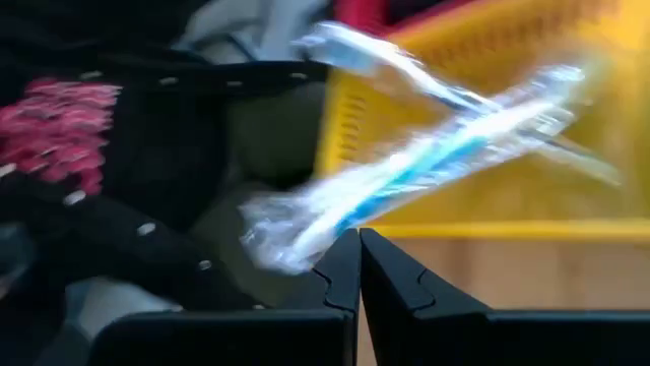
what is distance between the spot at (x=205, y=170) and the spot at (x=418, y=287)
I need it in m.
0.605 meters
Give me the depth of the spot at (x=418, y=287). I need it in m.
0.066 meters
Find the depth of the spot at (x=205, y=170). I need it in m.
0.613 meters
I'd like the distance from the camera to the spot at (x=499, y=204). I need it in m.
0.172 meters
